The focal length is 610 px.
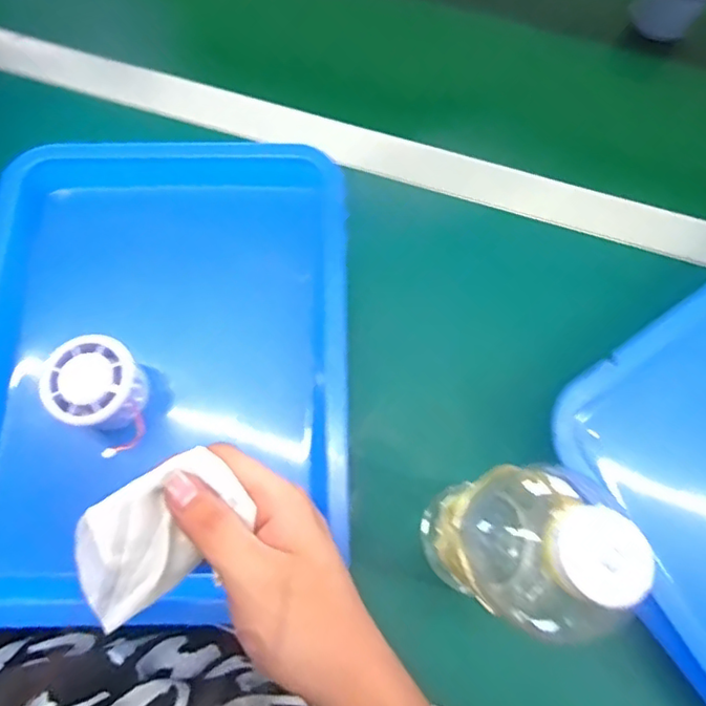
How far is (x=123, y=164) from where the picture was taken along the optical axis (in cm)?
47.1

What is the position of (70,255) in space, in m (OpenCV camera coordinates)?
(-0.227, -0.081, 0.474)

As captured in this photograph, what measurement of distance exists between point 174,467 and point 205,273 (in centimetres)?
22.0

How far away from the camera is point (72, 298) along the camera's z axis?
0.476 metres

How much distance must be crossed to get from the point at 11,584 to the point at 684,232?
1.845 ft

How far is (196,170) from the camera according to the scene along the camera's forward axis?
481 millimetres

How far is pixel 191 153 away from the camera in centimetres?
47.4

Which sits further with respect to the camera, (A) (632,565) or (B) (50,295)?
(B) (50,295)

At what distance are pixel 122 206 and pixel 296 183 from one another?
145 mm

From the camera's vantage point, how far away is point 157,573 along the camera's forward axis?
0.338 meters

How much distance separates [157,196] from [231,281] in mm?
94

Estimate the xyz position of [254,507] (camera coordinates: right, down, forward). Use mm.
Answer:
(-52, 76, 327)

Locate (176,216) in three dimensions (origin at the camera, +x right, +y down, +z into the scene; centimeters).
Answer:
(-14.9, -11.7, 49.4)

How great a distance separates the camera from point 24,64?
0.545 m

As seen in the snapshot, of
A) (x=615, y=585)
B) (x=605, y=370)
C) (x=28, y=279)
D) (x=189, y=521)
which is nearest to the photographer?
(x=615, y=585)

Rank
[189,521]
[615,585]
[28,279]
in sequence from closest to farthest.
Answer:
[615,585], [189,521], [28,279]

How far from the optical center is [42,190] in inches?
18.11

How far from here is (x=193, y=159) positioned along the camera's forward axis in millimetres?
476

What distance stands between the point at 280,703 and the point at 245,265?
11.84 inches

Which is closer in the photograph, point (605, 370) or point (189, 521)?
point (189, 521)

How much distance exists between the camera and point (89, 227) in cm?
47.8

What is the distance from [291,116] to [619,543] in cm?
42.5
